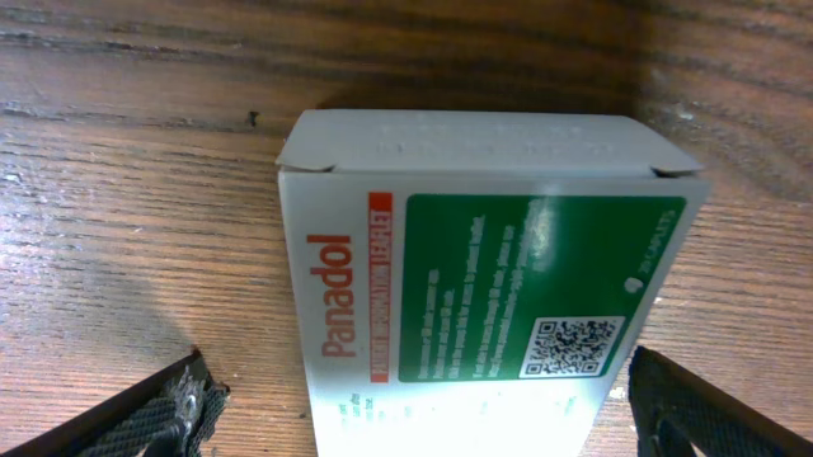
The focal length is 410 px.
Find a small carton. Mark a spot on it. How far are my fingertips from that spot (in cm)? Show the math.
Where the fingertips would meet: pixel (401, 378), depth ≈ 9.5 cm
Small carton: pixel (487, 226), depth ≈ 4.9 cm
Forward = object depth - fingertip depth = 4.9 - 9.5 = -4.6 cm
Right of the fingertips ≈ 1.0 cm
Down from the fingertips ≈ -3.5 cm
Straight-line distance = √(forward² + right² + down²) = √((-4.6)² + 1.0² + (-3.5)²) = 5.9 cm
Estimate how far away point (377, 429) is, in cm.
7.3
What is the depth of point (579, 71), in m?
0.06
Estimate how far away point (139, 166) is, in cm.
7.0
